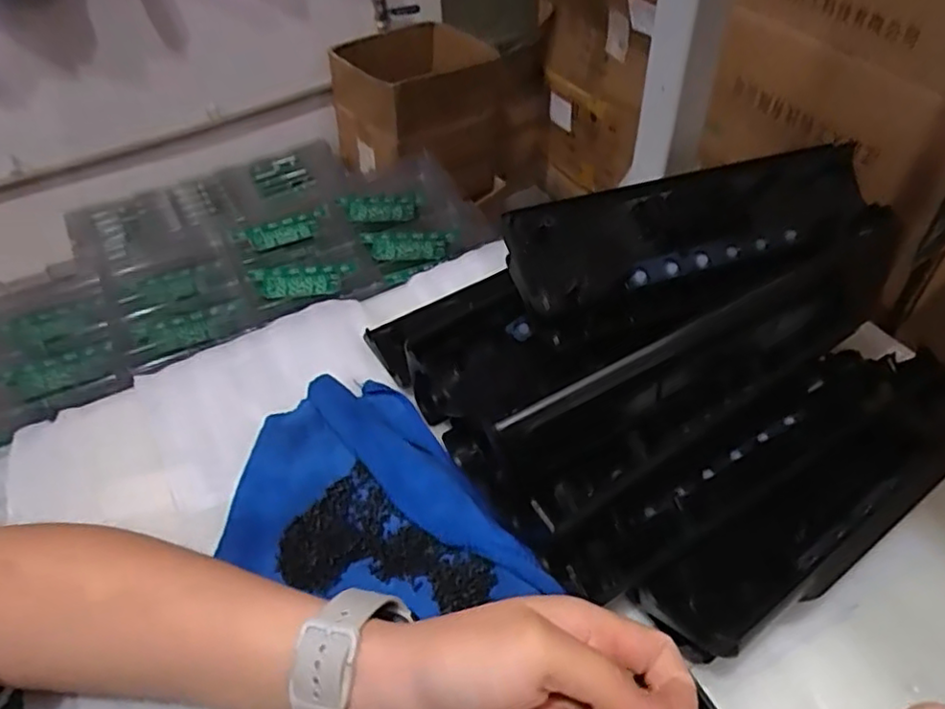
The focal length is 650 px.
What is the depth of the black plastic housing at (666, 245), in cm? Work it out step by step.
Endpoints: (513, 282), (866, 204)
True size: about 21.2 cm
Size in pixels = sqrt((866 - 513)^2 + (282 - 204)^2) = 362 px
Distance from the camera = focal length * true size / size in pixels = 650 * 21.2 / 362 = 38.1 cm
